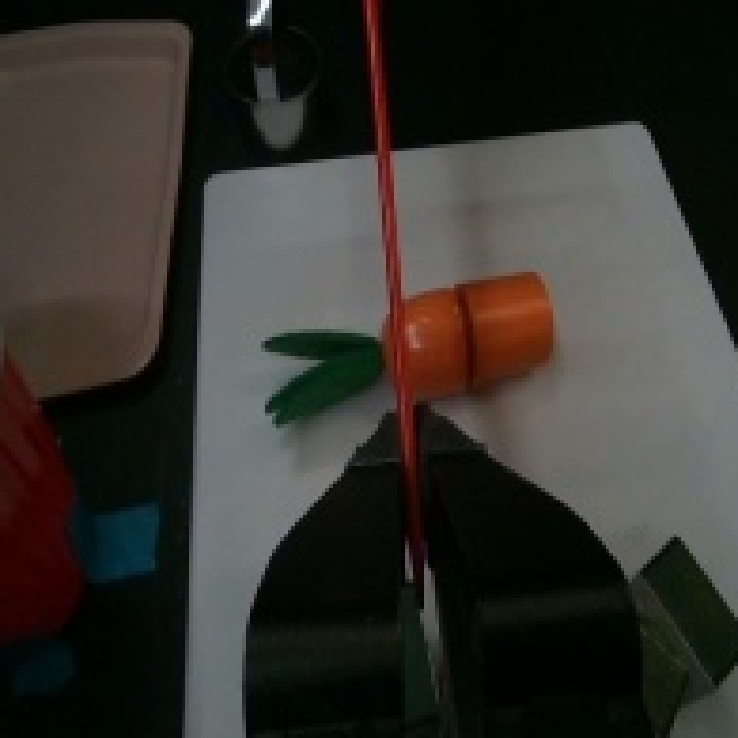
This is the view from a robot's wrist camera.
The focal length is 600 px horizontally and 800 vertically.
The estimated depth of the carrot at 482,331 from the camera is 26.2 centimetres.
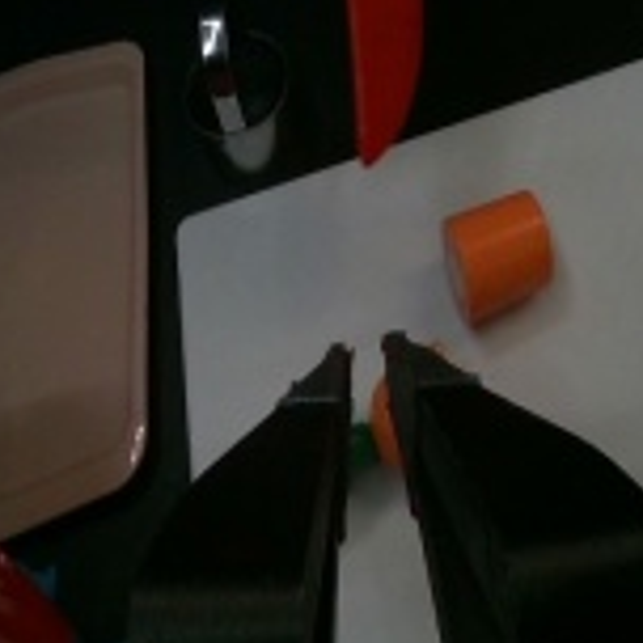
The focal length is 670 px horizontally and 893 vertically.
The estimated depth of the tan tray at 6,277 from the camera is 36.1 centimetres.
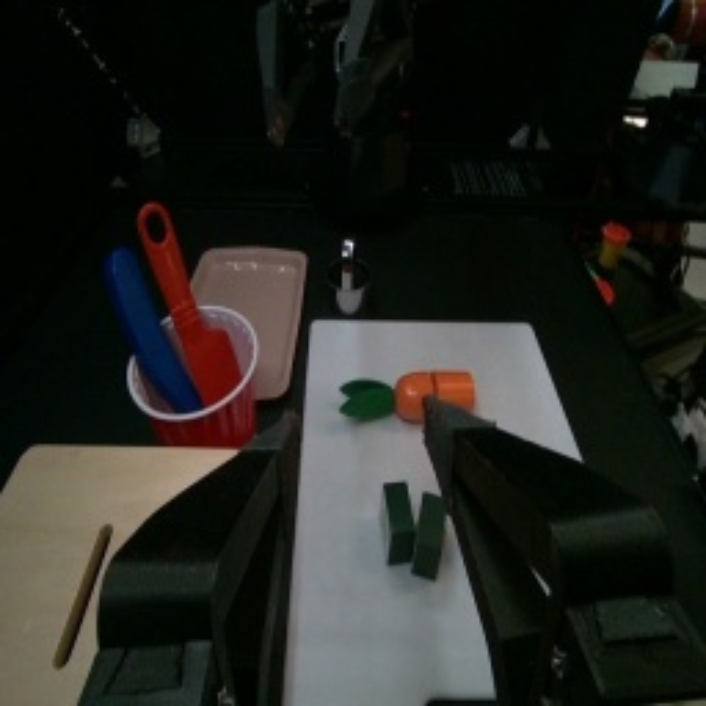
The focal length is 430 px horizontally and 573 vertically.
The estimated depth of the surface at 668,346 from the camera is 85.4 centimetres.
